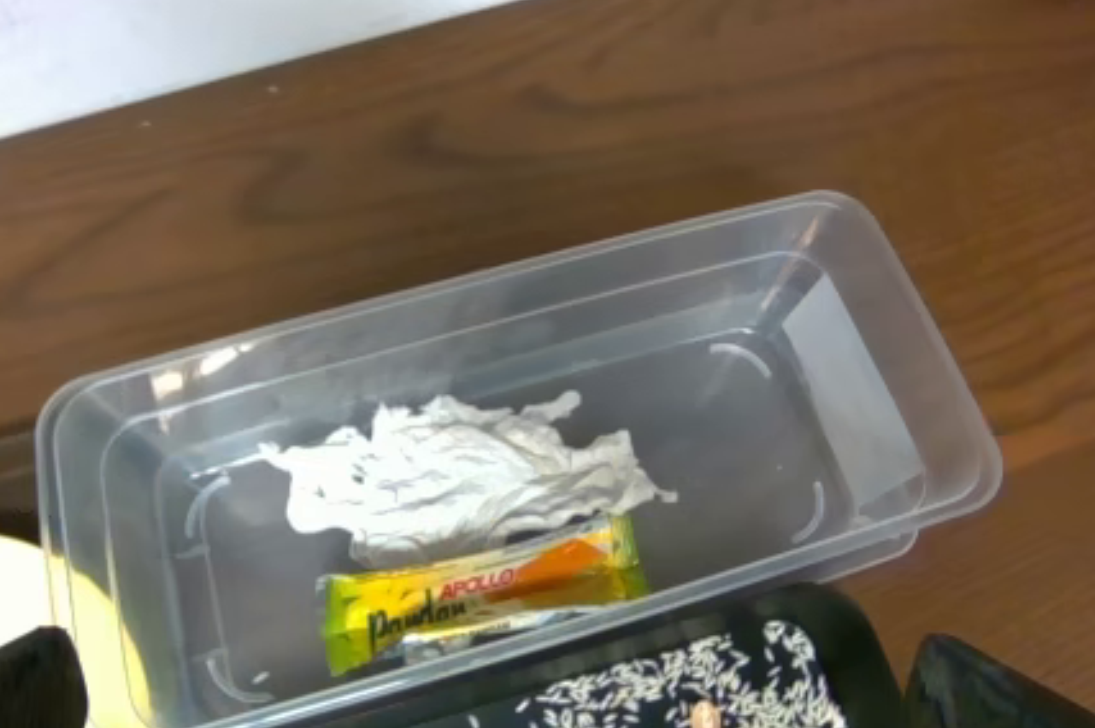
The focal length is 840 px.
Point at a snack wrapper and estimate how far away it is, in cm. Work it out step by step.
Position in the image: (485, 593)
Edge pixels: (324, 627), (635, 549)
Apparent size = √((635 − 324)² + (627 − 549)²) = 321 px
True size ≈ 13.4 cm
Depth = focal length × true size ÷ apparent size = 840 × 13.4 ÷ 321 = 35.1 cm
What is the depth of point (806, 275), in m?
0.36
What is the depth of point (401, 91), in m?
0.48
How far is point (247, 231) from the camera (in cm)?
44.1
